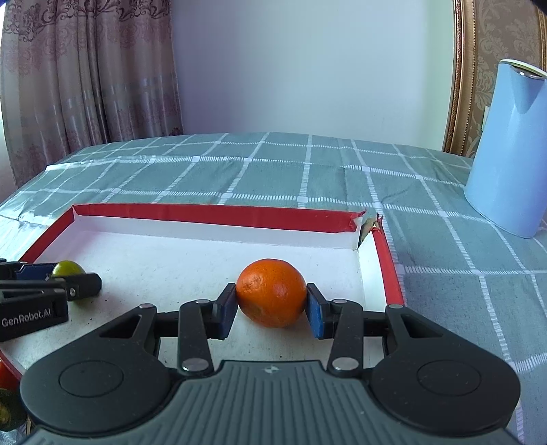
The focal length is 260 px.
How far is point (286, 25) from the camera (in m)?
0.763
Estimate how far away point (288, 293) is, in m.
0.120
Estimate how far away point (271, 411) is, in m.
0.043
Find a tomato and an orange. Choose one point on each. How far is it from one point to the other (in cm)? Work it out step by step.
Tomato: pixel (67, 268), depth ≈ 15.5 cm
Orange: pixel (271, 293), depth ≈ 11.8 cm
Difference across the image ≈ 16.2 cm
Depth difference = 15.5 − 11.8 = 3.7 cm
Straight-line distance = √(difference across the image² + depth difference²) = √(16.2² + 3.7²) = 16.6 cm
